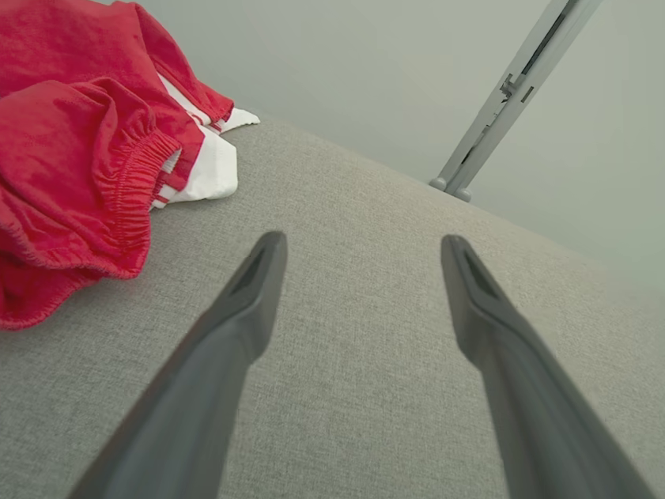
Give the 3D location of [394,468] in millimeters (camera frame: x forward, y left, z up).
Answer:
(213, -34, -118)

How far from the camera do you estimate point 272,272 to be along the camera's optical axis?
0.297 ft

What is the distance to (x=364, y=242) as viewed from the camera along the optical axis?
335 mm

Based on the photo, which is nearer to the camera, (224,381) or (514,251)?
(224,381)

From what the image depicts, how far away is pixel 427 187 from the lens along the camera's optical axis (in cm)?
48.5

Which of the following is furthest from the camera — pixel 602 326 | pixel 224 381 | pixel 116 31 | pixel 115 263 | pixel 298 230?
pixel 602 326

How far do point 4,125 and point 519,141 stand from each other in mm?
864

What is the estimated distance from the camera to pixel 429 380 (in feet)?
0.844

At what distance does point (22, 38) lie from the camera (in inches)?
9.11

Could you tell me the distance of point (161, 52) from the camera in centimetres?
29.4

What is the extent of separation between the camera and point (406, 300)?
0.300m

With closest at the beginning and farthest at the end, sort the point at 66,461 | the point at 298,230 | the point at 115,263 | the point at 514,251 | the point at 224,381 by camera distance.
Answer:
the point at 224,381 → the point at 66,461 → the point at 115,263 → the point at 298,230 → the point at 514,251

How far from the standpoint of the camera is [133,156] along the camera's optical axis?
21.4 cm

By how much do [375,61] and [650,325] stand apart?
626 millimetres

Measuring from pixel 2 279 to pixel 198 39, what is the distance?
71.8cm

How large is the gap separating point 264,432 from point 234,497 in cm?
3.0

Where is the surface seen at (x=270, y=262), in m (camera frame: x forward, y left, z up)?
(0.091, 0.014, -0.003)

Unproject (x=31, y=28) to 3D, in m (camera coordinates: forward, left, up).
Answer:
(0.233, 0.188, 0.138)

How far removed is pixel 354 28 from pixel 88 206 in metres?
0.661

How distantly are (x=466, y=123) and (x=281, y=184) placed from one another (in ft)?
1.944

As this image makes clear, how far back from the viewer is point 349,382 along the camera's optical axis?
9.28 inches

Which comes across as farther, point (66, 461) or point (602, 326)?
point (602, 326)

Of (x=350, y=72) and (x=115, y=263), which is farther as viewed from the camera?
(x=350, y=72)
